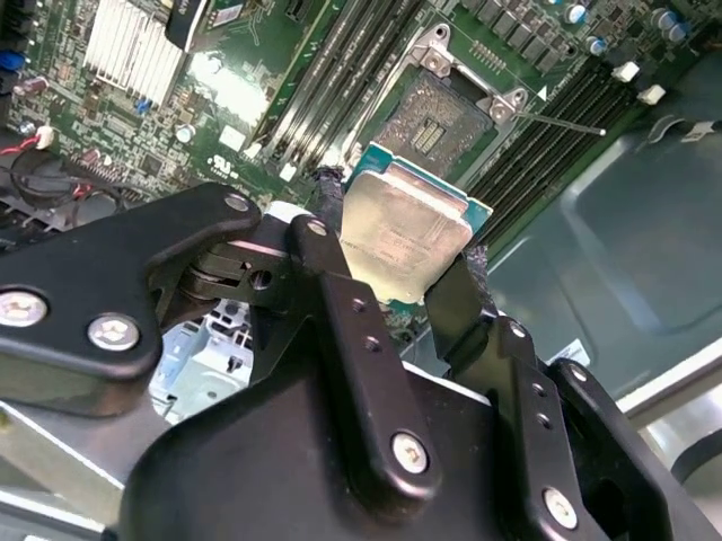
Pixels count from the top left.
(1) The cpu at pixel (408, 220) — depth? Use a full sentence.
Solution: Along the camera's viewing axis, the cpu at pixel (408, 220) is 14.0 cm out.
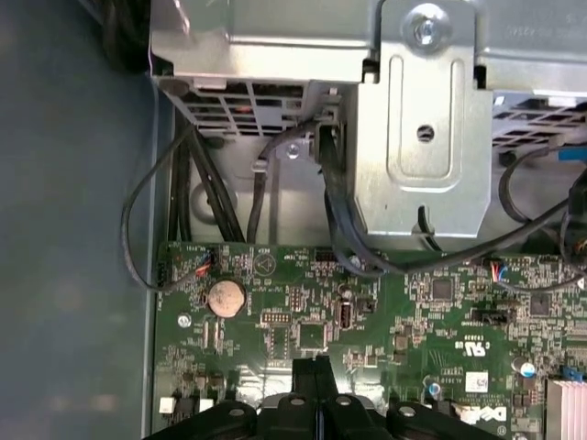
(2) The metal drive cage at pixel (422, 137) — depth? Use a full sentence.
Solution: Along the camera's viewing axis, the metal drive cage at pixel (422, 137) is 12.7 cm out.
